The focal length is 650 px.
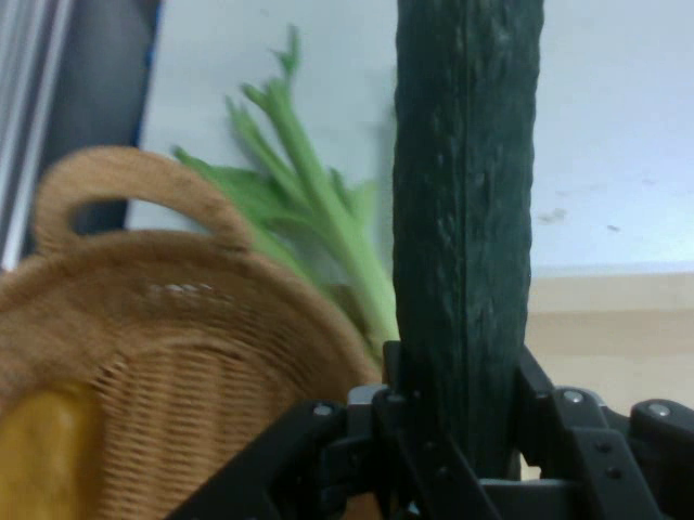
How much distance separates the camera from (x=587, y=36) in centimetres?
41.1

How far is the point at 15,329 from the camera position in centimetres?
35.6

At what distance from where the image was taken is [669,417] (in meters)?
0.132

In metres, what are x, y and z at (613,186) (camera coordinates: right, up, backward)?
(0.152, 0.042, -0.380)

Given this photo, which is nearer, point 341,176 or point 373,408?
point 373,408

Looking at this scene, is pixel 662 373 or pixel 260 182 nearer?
pixel 662 373

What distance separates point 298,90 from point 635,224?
8.74 inches

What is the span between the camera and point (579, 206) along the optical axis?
0.380m

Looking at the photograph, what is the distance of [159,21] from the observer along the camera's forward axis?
0.468 metres

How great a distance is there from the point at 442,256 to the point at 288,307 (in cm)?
19.5

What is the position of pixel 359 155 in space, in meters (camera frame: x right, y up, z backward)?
(0.007, 0.065, -0.407)

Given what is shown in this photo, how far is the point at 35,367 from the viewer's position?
373 millimetres

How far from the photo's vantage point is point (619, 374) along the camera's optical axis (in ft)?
1.121

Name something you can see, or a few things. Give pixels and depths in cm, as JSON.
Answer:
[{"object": "basket", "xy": [184, 356], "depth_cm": 37.8}, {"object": "yellow vegetable", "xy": [38, 454], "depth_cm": 32.1}, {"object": "cucumber", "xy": [466, 218], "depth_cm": 13.8}, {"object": "celery", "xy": [316, 206], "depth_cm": 38.6}]

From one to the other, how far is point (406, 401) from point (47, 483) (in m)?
0.256

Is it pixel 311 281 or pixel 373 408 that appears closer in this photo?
pixel 373 408

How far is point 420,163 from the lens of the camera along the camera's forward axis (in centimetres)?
13.9

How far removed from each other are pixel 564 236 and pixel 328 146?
15.3cm
